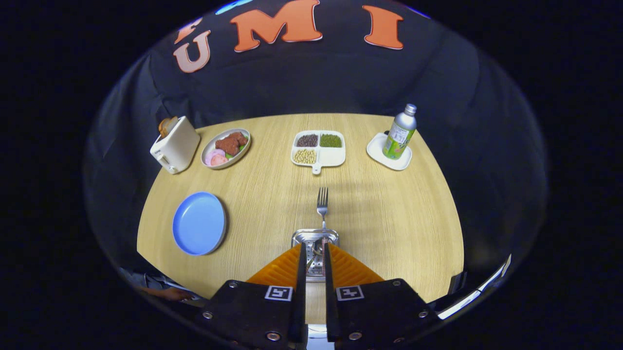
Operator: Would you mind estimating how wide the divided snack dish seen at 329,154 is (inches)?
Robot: Something like 6.4 inches.
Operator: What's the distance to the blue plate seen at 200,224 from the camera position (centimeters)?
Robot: Estimated at 35.1 centimeters.
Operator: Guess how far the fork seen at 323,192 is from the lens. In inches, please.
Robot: Close to 15.5 inches.
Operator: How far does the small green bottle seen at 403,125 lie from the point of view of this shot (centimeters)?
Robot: The small green bottle seen at 403,125 sits about 32.6 centimeters away.
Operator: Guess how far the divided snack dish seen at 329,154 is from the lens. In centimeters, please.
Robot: Its depth is about 45.3 centimeters.
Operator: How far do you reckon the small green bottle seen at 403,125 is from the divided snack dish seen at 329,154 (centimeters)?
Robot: Close to 22.6 centimeters.
